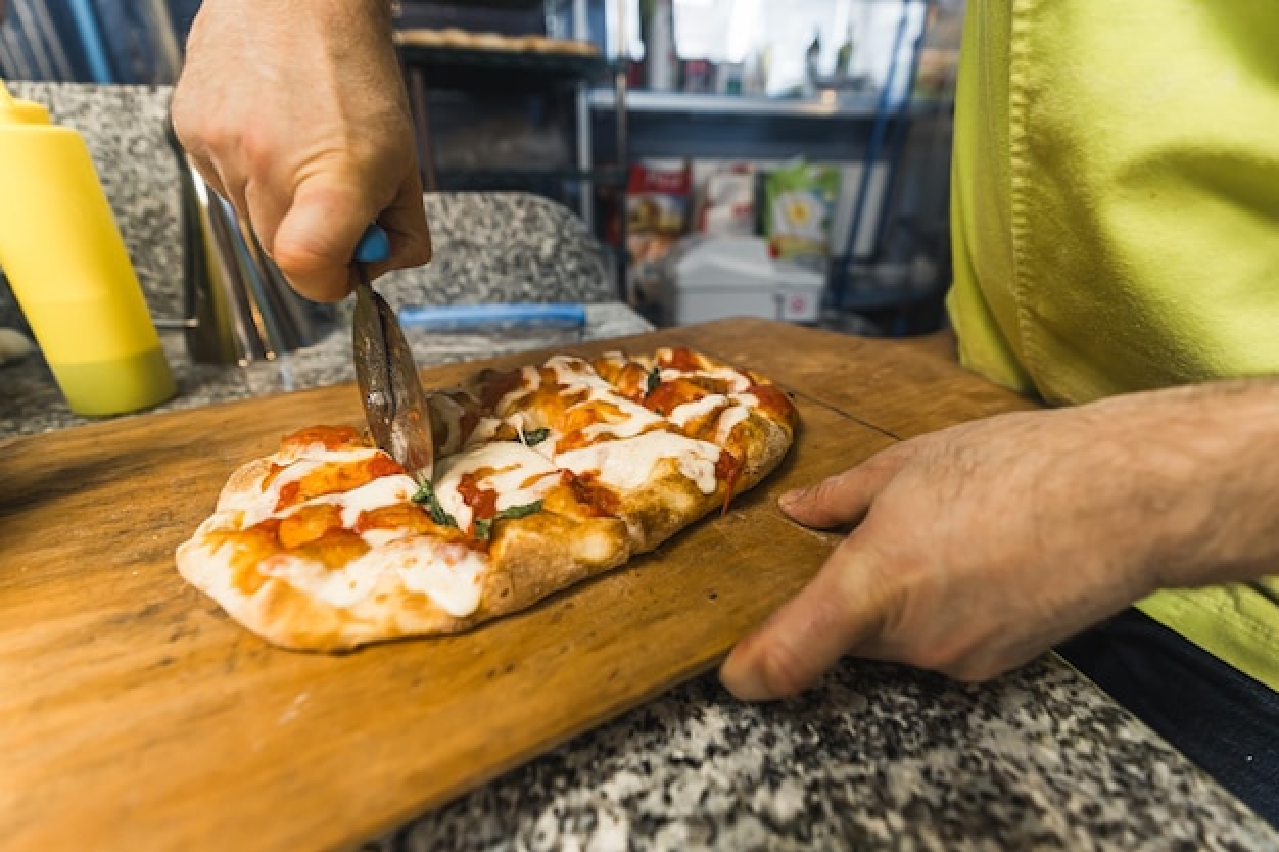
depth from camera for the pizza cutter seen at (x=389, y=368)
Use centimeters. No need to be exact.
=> 34
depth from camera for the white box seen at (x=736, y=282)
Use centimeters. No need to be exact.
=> 107
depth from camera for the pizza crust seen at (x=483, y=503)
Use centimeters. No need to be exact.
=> 33
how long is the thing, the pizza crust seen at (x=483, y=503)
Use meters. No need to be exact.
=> 0.27
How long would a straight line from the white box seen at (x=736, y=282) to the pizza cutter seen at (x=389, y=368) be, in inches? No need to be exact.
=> 31
